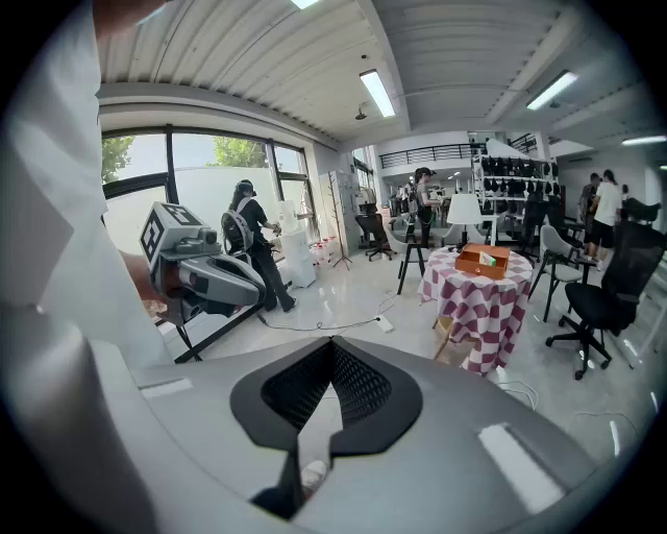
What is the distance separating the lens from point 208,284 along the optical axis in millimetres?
149

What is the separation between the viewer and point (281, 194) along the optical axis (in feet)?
8.962

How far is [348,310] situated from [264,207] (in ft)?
7.201

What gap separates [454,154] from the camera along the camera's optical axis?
3330mm

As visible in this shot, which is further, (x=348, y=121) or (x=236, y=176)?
(x=348, y=121)

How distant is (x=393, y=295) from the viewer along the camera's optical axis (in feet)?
5.880

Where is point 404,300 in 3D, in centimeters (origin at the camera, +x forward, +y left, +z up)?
(165.0, -78.2, -46.2)

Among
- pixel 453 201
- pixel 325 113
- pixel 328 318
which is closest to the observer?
pixel 453 201

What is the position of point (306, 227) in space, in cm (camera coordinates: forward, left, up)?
(354.0, 65.1, 73.4)

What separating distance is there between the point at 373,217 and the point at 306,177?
188.8cm

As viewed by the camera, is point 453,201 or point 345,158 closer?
point 453,201

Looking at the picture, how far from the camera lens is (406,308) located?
152.3 cm

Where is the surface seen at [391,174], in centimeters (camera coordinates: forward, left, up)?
(450.9, -179.0, 271.6)

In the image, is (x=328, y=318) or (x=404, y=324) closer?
(x=404, y=324)

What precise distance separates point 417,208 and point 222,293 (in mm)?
2718

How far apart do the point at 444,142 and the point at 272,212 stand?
499.5cm

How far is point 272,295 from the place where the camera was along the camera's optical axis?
1914 mm

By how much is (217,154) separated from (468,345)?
11.849ft

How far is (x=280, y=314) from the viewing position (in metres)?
1.846

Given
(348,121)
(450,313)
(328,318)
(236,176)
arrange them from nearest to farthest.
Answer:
(450,313) → (328,318) → (236,176) → (348,121)

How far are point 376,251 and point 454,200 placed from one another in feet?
7.985

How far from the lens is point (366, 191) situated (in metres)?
4.642

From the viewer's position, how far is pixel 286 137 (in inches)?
96.11
